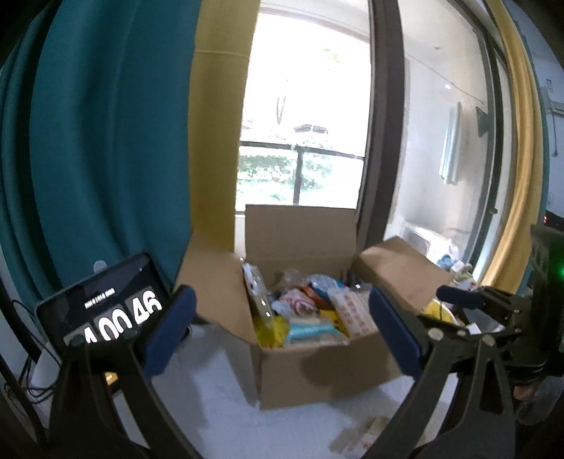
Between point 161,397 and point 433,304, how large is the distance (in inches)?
22.82

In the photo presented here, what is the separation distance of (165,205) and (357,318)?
14.15 inches

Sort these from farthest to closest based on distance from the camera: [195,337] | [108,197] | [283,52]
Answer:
1. [283,52]
2. [195,337]
3. [108,197]

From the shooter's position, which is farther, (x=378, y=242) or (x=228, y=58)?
(x=378, y=242)

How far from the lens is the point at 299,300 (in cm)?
37.8

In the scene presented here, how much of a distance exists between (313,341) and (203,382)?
7.91 inches

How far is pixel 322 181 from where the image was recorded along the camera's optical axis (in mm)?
2010

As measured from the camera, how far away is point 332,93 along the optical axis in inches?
63.29

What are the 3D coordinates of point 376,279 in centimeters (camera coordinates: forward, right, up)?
(41.5, 20.5, -10.6)

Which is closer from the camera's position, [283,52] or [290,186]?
[283,52]

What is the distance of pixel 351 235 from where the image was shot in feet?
1.63

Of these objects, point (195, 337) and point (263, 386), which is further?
point (195, 337)

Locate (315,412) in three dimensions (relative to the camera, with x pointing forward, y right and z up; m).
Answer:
(0.243, 0.055, -0.284)

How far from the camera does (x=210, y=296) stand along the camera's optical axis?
0.24 m

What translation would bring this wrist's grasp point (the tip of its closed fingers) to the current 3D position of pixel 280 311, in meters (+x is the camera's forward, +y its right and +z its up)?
(0.222, 0.000, -0.106)

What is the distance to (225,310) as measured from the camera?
244mm

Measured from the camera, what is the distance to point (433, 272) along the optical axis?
0.35 meters

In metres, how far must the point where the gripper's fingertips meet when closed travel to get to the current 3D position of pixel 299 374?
0.18

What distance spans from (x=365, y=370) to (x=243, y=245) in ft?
1.13

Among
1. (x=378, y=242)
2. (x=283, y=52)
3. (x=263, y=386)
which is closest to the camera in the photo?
(x=263, y=386)

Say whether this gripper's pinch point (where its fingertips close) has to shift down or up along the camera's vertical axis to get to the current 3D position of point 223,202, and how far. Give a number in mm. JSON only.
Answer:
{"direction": "up", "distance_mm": 80}

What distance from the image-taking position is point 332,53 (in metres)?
1.36

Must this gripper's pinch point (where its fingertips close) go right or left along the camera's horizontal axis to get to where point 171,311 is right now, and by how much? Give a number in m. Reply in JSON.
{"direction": "left", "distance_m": 0.049}

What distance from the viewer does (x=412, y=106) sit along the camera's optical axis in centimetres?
157.7

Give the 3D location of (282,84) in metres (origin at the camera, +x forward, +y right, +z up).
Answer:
(1.478, 0.024, 1.178)

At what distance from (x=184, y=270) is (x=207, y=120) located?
0.21 m

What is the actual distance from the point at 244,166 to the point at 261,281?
1.57m
